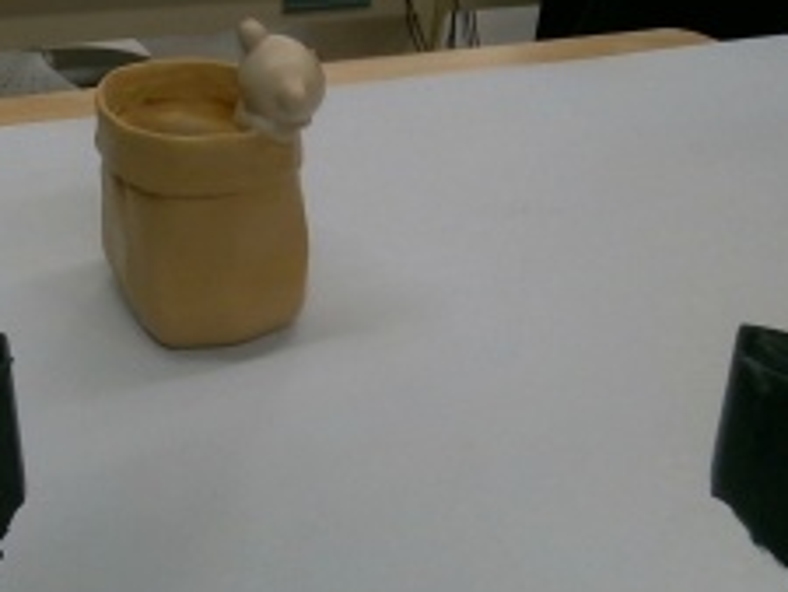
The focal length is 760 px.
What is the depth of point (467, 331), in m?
0.289
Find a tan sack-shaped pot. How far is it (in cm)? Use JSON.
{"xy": [204, 201], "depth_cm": 24.0}
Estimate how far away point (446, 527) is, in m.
0.215
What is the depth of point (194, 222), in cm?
24.3
